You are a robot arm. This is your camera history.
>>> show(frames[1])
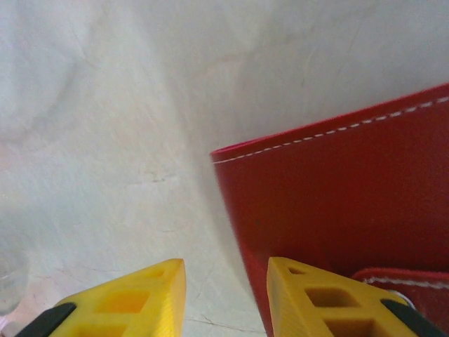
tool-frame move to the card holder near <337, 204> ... right by 34 millimeters, up by 26 millimeters and forward by 4 millimeters
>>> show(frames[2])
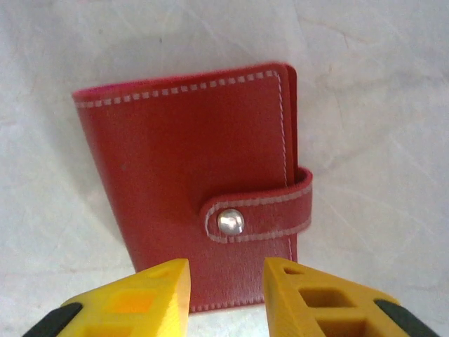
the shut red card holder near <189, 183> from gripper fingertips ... 34 millimeters
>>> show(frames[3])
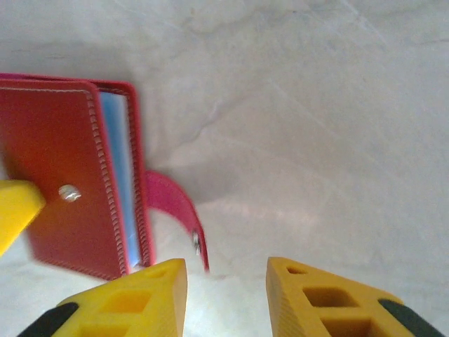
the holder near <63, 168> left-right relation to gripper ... left
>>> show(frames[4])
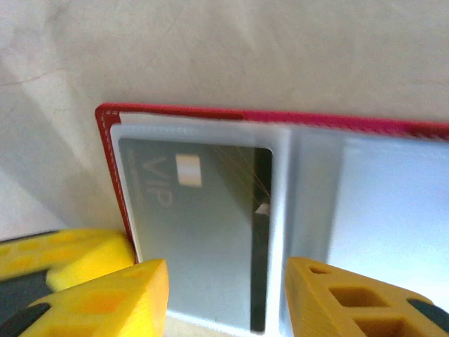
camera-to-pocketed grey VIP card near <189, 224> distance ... 99 millimeters
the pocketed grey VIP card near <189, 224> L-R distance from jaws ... left by 13 millimeters
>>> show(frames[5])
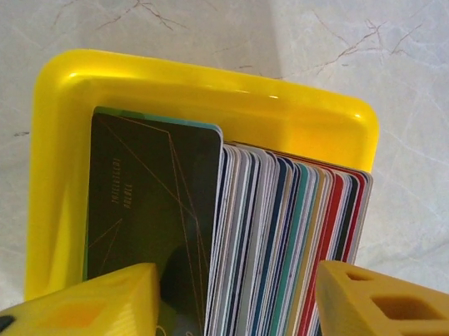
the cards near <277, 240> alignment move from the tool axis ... right by 11 millimeters and up by 15 millimeters
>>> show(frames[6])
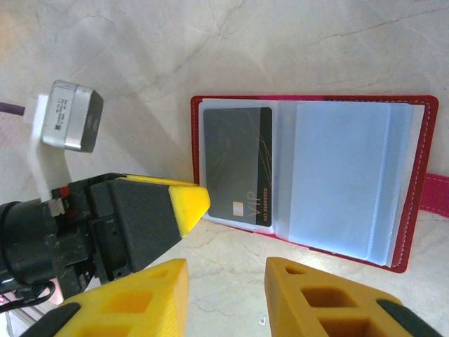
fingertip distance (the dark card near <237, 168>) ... 115 millimeters
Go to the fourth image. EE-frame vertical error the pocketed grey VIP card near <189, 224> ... up by 11 millimeters
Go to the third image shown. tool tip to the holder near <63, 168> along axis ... 43 millimeters
